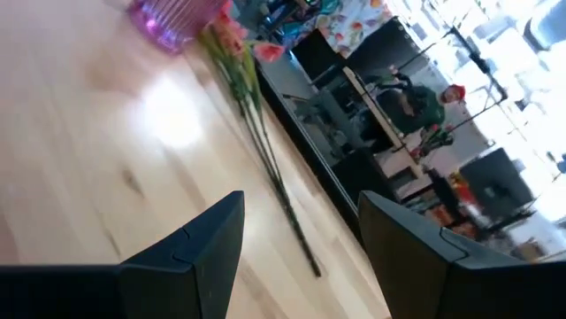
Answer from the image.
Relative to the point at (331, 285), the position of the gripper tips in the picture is higher.
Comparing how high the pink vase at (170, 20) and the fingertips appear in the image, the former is higher.
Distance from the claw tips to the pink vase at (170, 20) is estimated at 24.1 cm.
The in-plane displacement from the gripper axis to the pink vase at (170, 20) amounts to 11.4 cm to the left and 8.0 cm up.
